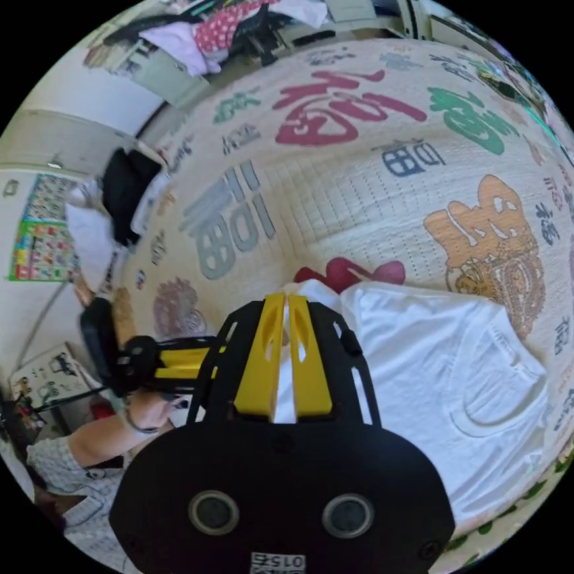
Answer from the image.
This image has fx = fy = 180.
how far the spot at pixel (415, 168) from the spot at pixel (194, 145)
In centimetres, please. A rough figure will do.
Measured in 3D, the distance from the spot at pixel (415, 168) to the spot at pixel (194, 145) is 38 centimetres.
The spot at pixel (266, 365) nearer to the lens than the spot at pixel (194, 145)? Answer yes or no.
Yes.
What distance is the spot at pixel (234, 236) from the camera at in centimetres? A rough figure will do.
From the viewpoint of this photo, the spot at pixel (234, 236) is 24 centimetres away.
